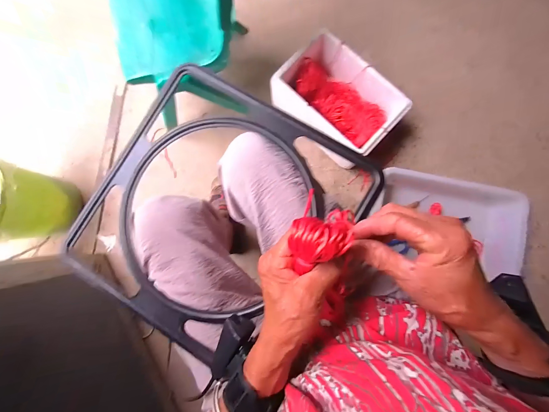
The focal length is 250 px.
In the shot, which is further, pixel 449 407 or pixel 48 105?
pixel 48 105

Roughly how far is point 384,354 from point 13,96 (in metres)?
1.106

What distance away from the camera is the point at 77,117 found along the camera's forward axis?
0.882 meters

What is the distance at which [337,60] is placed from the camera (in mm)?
732

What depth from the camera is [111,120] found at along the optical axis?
818 mm

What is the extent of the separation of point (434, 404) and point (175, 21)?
793mm

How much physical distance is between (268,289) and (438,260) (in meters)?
0.142

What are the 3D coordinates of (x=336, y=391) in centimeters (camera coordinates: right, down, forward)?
(5.2, 15.3, 20.4)

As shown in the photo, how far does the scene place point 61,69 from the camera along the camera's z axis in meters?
0.857

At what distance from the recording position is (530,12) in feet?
2.873

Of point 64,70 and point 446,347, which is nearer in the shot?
point 446,347

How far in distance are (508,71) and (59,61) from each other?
1583mm

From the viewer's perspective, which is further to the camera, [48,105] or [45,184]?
[48,105]

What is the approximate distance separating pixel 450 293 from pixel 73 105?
1172 millimetres

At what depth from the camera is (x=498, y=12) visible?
2.849 ft

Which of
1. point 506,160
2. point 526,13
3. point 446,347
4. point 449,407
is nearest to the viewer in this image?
point 449,407

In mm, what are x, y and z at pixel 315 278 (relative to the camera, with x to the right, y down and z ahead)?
(36, 62, 213)

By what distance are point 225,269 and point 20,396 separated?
715 mm

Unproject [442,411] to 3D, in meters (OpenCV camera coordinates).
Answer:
(0.110, 0.135, 0.162)

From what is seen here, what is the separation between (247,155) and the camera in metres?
0.305

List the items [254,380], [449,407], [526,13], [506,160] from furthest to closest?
[526,13] → [506,160] → [254,380] → [449,407]

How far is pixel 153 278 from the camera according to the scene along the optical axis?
320mm

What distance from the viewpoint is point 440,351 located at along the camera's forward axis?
0.289 meters
